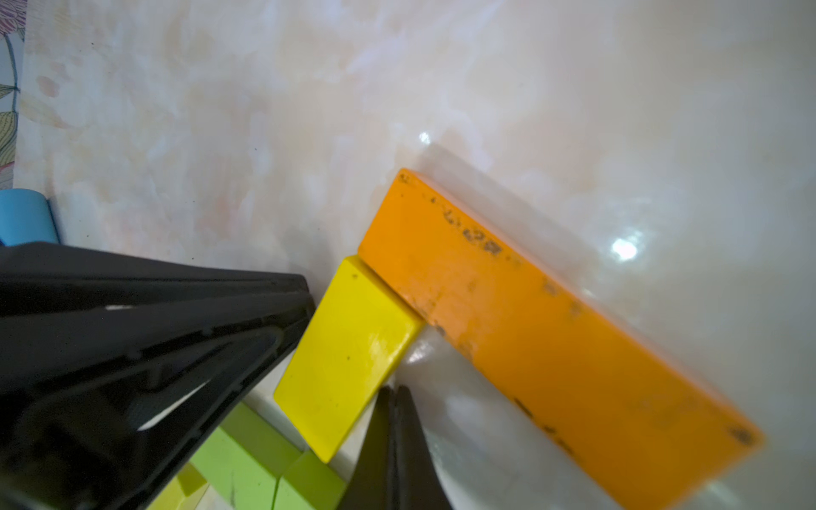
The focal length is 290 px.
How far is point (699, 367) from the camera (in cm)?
6.4
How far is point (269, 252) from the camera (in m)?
0.125
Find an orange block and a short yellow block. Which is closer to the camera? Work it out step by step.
Orange block: pixel (653, 436), depth ≈ 5.7 cm
Short yellow block: pixel (364, 328), depth ≈ 8.2 cm
Compare the depths: 5.7 < 8.2
Closer: orange block
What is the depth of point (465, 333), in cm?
7.2
